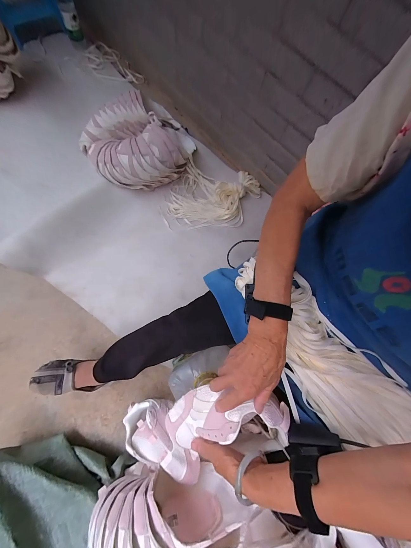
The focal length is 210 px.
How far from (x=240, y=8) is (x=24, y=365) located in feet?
4.051

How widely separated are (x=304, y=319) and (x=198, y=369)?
24.3 cm

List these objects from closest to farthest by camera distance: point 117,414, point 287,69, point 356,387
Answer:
point 356,387 < point 287,69 < point 117,414

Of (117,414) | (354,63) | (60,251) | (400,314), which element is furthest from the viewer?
(60,251)

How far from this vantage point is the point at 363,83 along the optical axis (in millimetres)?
461

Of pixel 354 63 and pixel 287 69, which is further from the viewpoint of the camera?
pixel 287 69

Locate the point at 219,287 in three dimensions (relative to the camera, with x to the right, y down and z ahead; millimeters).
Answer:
(29, 27, 436)

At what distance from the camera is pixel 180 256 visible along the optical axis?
800 mm

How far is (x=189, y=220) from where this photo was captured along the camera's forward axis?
2.678ft

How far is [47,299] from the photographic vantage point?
28.81 inches

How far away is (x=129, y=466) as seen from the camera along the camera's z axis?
1.986 ft

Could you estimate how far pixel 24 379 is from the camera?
672 mm

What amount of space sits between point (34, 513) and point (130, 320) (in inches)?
18.92

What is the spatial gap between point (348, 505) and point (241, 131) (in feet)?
2.932

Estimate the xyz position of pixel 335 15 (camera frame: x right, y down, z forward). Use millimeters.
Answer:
(251, -500, 414)

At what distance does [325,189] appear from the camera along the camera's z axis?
0.260m

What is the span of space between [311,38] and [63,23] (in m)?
1.176

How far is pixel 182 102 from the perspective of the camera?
3.048ft

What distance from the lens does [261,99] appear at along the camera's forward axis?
0.633 metres

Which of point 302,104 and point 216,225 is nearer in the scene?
point 302,104

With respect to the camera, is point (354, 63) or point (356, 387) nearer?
point (356, 387)

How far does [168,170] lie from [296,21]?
1.536 feet

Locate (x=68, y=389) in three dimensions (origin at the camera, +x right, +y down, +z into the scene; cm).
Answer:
(-35.4, 29.9, 55.5)
